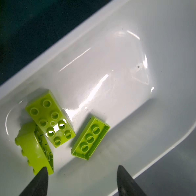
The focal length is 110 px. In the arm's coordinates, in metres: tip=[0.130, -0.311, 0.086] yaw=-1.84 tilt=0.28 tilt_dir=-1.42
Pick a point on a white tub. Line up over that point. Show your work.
White tub: at (173, 68)
Spot straight below the gripper: (70, 132)
Gap right in the image: about 0.123 m
Gap up in the image: about 0.074 m
Image right, in the arm's axes = (cos(yaw), sin(yaw)) = (cos(-1.84), sin(-1.84)) = (-0.266, -0.964)
Image up, in the arm's axes = (-sin(yaw), cos(yaw)) = (0.964, -0.266)
Move = gap right * image right + gap up * image up = 0.123 * (-0.266, -0.964) + 0.074 * (0.964, -0.266) = (0.039, -0.138) m
Goal = tip + move = (0.130, -0.311) + (0.039, -0.138) = (0.169, -0.449) m
Length of the move = sqrt(0.039^2 + (-0.138)^2) = 0.143 m
Lined up already (within 0.02 m)? 0.143 >= 0.02, so no
